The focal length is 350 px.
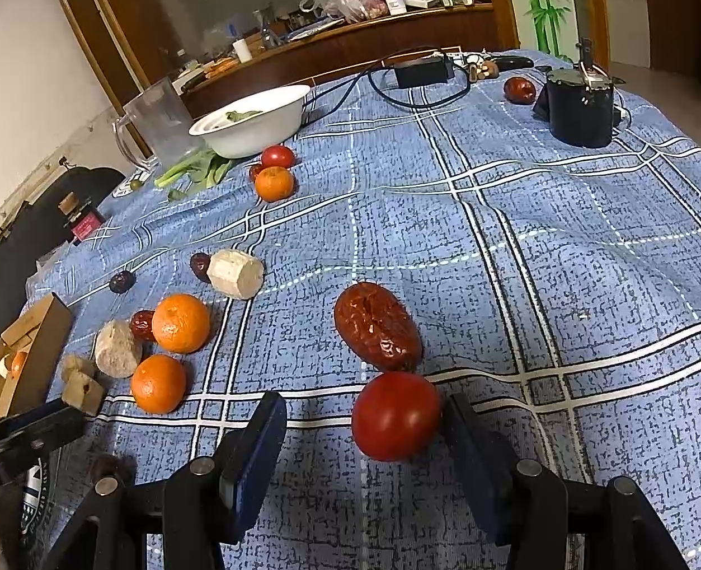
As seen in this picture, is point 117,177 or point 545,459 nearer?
point 545,459

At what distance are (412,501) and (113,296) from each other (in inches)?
12.65

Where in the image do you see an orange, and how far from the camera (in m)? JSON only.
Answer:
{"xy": [274, 184], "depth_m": 0.265}

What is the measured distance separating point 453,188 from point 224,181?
255 millimetres

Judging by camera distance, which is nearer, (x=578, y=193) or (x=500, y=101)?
(x=578, y=193)

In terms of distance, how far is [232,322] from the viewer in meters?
0.195

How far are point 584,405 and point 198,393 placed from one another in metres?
0.182

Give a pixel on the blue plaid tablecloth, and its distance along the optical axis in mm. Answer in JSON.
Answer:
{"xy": [592, 260], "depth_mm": 130}

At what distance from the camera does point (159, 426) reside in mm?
159

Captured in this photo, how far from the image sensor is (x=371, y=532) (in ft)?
0.317

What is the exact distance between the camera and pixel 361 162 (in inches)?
10.74

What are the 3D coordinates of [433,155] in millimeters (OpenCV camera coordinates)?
(63, -101, 248)

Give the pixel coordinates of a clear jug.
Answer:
[159,120]

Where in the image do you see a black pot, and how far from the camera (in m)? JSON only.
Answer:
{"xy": [581, 106], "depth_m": 0.187}

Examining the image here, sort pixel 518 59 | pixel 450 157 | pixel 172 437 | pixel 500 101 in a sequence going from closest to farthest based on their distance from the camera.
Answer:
pixel 172 437, pixel 450 157, pixel 500 101, pixel 518 59

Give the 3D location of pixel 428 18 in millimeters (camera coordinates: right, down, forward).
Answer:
(179, -652, 634)

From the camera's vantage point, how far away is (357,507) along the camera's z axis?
0.105m

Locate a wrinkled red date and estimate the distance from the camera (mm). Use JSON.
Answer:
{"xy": [377, 327], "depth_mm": 133}

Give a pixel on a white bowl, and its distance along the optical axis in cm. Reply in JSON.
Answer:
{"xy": [251, 120], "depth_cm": 31.8}

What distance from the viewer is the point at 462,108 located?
30.7cm

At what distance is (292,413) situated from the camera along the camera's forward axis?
0.463 ft

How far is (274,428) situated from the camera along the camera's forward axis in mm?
101

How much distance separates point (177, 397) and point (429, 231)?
6.48 inches
